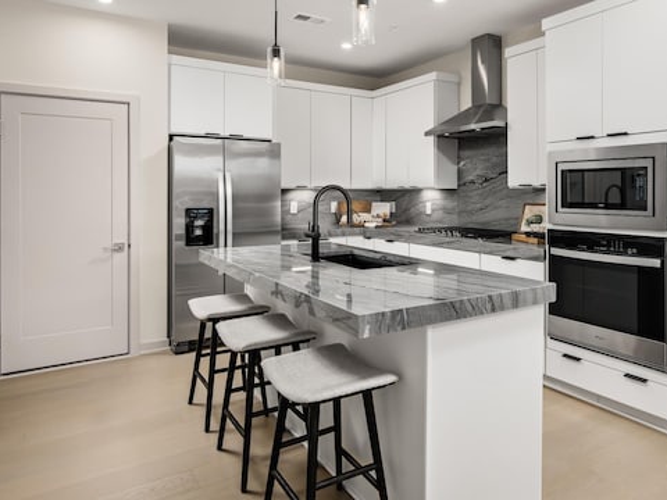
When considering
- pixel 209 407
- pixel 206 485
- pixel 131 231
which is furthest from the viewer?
pixel 131 231

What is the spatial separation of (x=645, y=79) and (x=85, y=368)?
430 centimetres

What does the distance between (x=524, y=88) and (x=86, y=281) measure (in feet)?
12.3

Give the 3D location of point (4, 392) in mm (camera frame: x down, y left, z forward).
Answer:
(965, 2214, 3811)

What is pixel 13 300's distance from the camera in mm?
4183

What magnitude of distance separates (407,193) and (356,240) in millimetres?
987

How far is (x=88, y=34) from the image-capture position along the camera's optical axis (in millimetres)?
4293

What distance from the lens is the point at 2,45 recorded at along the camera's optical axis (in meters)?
4.07

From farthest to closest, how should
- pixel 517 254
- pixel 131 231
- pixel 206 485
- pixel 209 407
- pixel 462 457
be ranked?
pixel 131 231, pixel 517 254, pixel 209 407, pixel 206 485, pixel 462 457

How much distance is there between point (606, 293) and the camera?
306 centimetres

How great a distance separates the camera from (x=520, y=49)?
3.95 m

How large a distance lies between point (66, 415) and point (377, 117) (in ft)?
13.2

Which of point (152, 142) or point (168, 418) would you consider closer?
point (168, 418)

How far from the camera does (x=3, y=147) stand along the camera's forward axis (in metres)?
4.09

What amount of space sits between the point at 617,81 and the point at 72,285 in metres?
4.12

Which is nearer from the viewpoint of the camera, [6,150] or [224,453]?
[224,453]

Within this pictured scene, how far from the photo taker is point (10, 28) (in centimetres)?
408

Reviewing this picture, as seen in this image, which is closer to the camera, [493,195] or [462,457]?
[462,457]

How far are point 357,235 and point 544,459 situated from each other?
10.5ft

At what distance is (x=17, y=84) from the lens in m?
4.10

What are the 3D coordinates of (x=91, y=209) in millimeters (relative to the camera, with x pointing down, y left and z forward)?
(-324, 1902, 4385)

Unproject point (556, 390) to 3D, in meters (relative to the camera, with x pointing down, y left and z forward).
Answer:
(0.94, -1.49, 3.45)

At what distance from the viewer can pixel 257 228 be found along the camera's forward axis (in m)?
4.80
